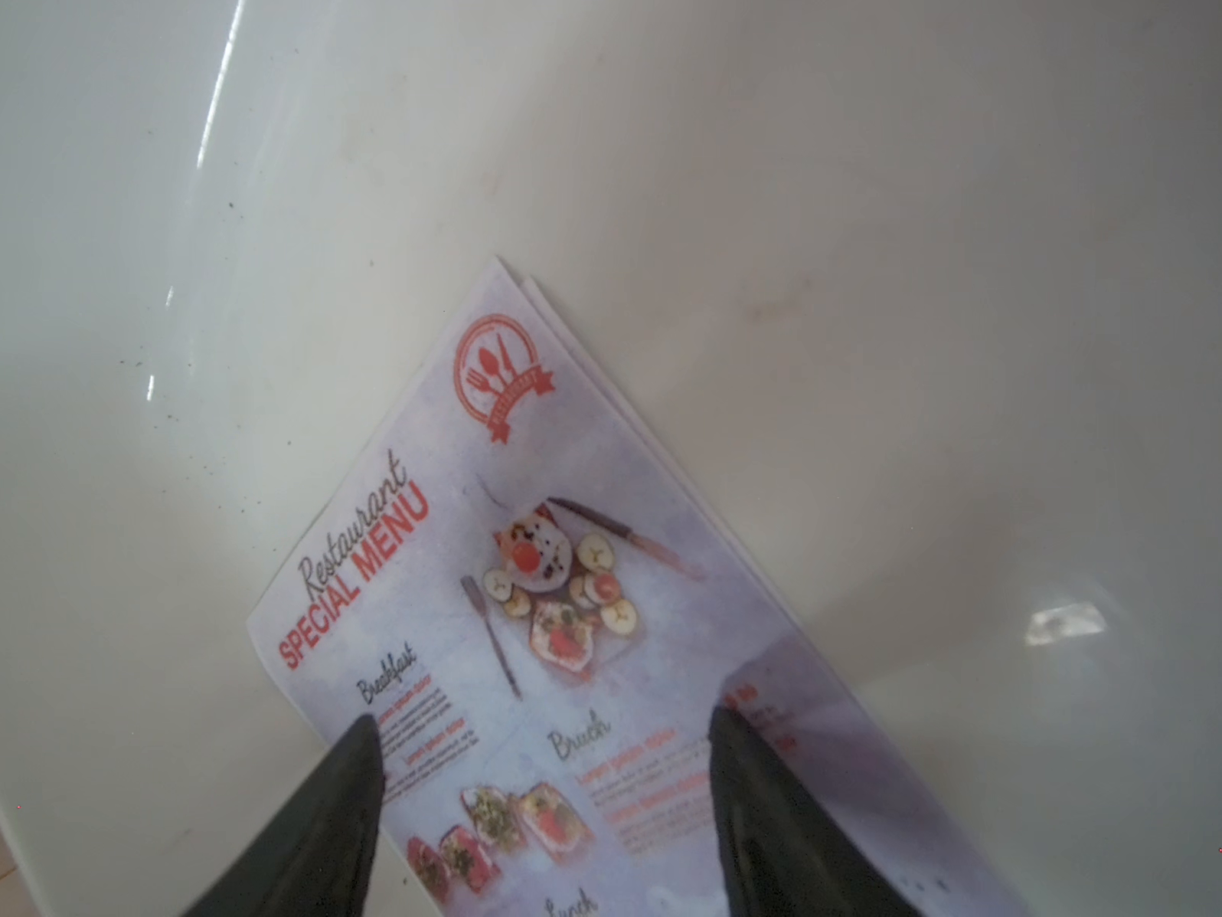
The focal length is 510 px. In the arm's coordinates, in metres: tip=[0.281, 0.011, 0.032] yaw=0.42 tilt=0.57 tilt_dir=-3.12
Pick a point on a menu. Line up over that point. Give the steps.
Menu: at (512, 596)
Where the gripper would land: (598, 684)
Gap right in the picture: about -0.022 m
Gap up in the picture: about 0.013 m
Picture right, in the arm's axes = (cos(yaw), sin(yaw)) = (cos(0.42), sin(0.42)) = (0.913, 0.408)
Picture up, in the arm's axes = (-sin(yaw), cos(yaw)) = (-0.408, 0.913)
Move = gap right * picture right + gap up * picture up = -0.022 * (0.913, 0.408) + 0.013 * (-0.408, 0.913) = (-0.025, 0.003) m
Goal = tip + move = (0.281, 0.011) + (-0.025, 0.003) = (0.256, 0.014) m
Distance to move = sqrt((-0.025)^2 + 0.003^2) = 0.025 m
Lined up before moving (within 0.02 m)? 0.025 >= 0.02, so no
